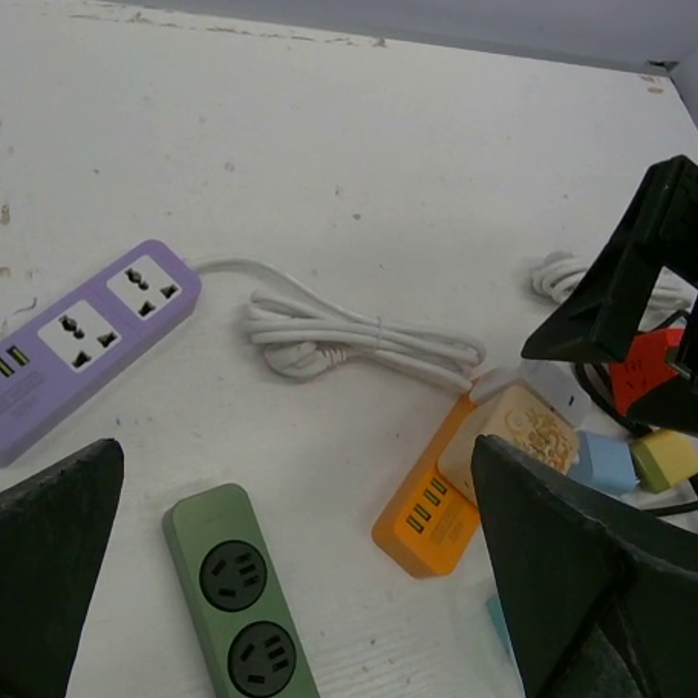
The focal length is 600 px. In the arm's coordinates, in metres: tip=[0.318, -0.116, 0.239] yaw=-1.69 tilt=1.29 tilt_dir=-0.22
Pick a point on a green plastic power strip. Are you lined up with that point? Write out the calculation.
Green plastic power strip: pixel (238, 608)
Spot straight below the gripper: (185, 539)
Offset right in the picture ~ 0.030 m
Offset up in the picture ~ -0.034 m
Picture right, in the arm's axes = (cos(yaw), sin(yaw)) = (cos(-1.69), sin(-1.69)) = (-0.119, -0.993)
Picture up, in the arm's axes = (-sin(yaw), cos(yaw)) = (0.993, -0.119)
Move = offset right * picture right + offset up * picture up = 0.030 * (-0.119, -0.993) + (-0.034) * (0.993, -0.119) = (-0.037, -0.026) m
Goal = tip + move = (0.318, -0.116) + (-0.037, -0.026) = (0.281, -0.142) m
Length of the move = sqrt((-0.037)**2 + (-0.026)**2) = 0.045 m
Lined up (within 0.02 m)? 0.045 >= 0.02, so no
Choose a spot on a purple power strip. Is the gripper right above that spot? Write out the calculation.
Purple power strip: pixel (3, 401)
Spot straight below the gripper: (185, 539)
Offset right in the picture ~ -0.101 m
Offset up in the picture ~ 0.065 m
Picture right, in the arm's axes = (cos(yaw), sin(yaw)) = (cos(-1.69), sin(-1.69)) = (-0.119, -0.993)
Picture up, in the arm's axes = (-sin(yaw), cos(yaw)) = (0.993, -0.119)
Move = offset right * picture right + offset up * picture up = -0.101 * (-0.119, -0.993) + 0.065 * (0.993, -0.119) = (0.077, 0.093) m
Goal = tip + move = (0.318, -0.116) + (0.077, 0.093) = (0.395, -0.023) m
Length of the move = sqrt(0.077**2 + 0.093**2) = 0.121 m
Lined up (within 0.02 m)? 0.121 >= 0.02, so no
